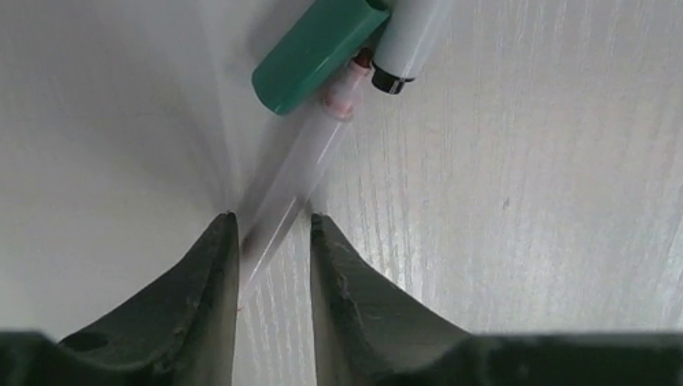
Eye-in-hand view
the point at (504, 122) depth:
0.14 meters
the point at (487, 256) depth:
0.16 meters
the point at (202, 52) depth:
0.12 meters
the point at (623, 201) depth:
0.15 meters
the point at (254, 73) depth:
0.12 meters
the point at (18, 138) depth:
0.13 meters
